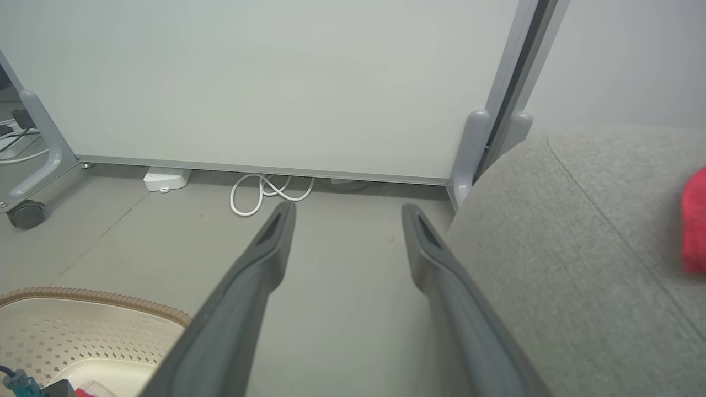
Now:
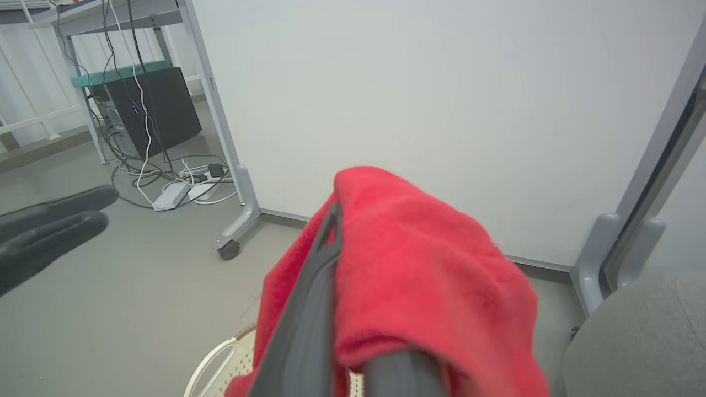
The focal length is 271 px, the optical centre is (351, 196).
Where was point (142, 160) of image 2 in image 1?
out of view
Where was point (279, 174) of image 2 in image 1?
[83, 98]
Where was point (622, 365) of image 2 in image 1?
[489, 251]
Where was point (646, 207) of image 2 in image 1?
[513, 100]
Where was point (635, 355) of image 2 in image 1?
[503, 233]
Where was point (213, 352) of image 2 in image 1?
out of view
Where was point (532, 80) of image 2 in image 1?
out of view
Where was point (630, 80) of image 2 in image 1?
out of view
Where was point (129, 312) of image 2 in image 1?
out of view
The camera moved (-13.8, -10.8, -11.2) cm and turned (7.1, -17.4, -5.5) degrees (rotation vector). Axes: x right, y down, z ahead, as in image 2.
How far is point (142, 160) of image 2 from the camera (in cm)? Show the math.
Same point in image 1: out of view, so can't triangulate
Estimated depth ≈ 151.9 cm
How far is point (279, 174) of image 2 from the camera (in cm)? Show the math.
Same point in image 1: (83, 98)
Lens distortion: too large to triangulate
Estimated depth ≈ 82.4 cm
